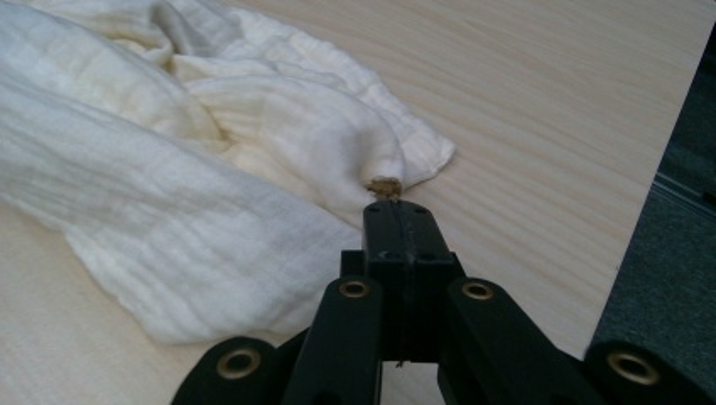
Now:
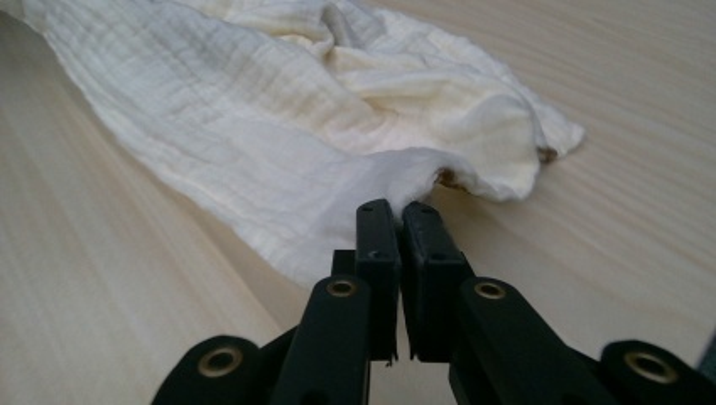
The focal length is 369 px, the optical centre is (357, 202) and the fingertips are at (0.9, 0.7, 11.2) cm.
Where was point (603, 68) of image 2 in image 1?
[475, 75]
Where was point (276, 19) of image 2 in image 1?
[91, 19]
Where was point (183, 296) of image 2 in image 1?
out of view
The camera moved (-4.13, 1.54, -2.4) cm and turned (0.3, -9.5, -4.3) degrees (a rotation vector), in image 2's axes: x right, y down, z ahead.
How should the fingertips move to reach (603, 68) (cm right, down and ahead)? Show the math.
Same point in image 1: (475, 75)
Lens distortion: small
Without the rotation = (475, 75) rotated by (-0.3, 9.5, 4.3) degrees = (557, 80)
Disparity in x = 557 - 603 = -46 px
Pixels from centre = 557 - 357 = 200 px
Depth = (focal length × move right - pixels from centre × move ahead) / disparity = (369 × (-4.13) - 200 × (-2.4)) / (-46) = (-1523.97 - (-480)) / (-46) = -1043.97 / (-46) = 22.7 cm
Right of the camera ≈ 15.4 cm
Down from the camera ≈ -8.3 cm
Offset = (right, down, depth) - fingertips = (15.4, -8.3, 22.7) - (0.9, 0.7, 11.2) = (14.5, -9.0, 11.5) cm
Between the fingers? no
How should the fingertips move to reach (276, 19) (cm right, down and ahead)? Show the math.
Same point in image 1: (91, 19)
Lens distortion: small
Without the rotation = (91, 19) rotated by (-0.3, 9.5, 4.3) degrees = (188, 23)
Disparity in x = 188 - 276 = -88 px
Pixels from centre = 188 - 357 = -169 px
Depth = (focal length × move right - pixels from centre × move ahead) / disparity = (369 × (-4.13) - (-169) × (-2.4)) / (-88) = (-1523.97 - 405.6) / (-88) = -1929.57 / (-88) = 21.9 cm
Right of the camera ≈ -4.9 cm
Down from the camera ≈ -11.0 cm
Offset = (right, down, depth) - fingertips = (-4.9, -11.0, 21.9) - (0.9, 0.7, 11.2) = (-5.8, -11.7, 10.7) cm
Between the fingers? no
